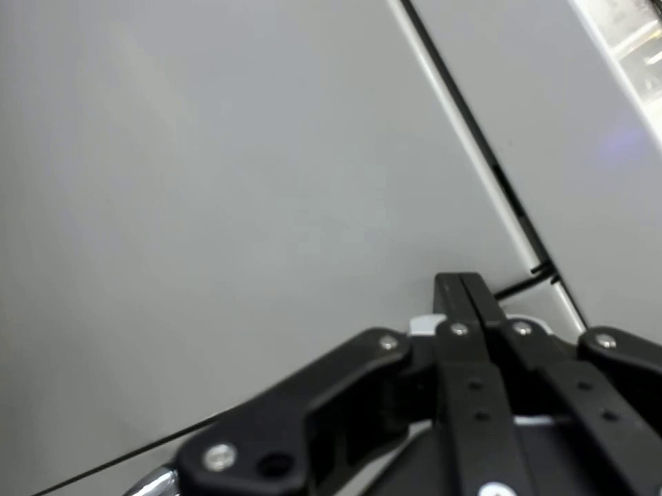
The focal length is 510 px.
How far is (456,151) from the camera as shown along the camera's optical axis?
162 millimetres

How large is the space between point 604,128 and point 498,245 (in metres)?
0.045

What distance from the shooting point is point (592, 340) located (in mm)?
116

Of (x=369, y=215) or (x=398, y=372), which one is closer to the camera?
(x=398, y=372)

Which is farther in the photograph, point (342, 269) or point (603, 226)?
point (342, 269)

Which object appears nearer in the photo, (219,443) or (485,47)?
(219,443)

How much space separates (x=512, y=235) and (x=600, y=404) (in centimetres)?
7.4

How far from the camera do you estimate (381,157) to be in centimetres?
18.0

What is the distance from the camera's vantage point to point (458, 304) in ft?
0.460

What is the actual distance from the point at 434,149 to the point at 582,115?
0.046m

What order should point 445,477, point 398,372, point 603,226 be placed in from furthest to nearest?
point 603,226
point 398,372
point 445,477

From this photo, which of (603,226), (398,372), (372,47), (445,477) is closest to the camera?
(445,477)

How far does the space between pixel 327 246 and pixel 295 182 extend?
0.031 metres

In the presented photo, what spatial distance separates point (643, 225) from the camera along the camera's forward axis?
0.445ft

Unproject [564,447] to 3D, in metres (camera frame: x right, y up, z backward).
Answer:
(0.041, -0.035, -0.086)

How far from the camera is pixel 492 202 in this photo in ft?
0.513

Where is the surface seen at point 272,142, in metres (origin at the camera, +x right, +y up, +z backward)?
(-0.025, 0.045, -0.216)

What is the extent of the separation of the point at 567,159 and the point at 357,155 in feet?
0.240

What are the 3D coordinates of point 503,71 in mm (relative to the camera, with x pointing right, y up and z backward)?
(54, 55, -155)

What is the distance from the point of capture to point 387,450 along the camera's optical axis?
0.119 m

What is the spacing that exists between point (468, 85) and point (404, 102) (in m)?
0.022

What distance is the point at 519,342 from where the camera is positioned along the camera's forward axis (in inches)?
4.66

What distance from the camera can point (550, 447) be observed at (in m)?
0.087
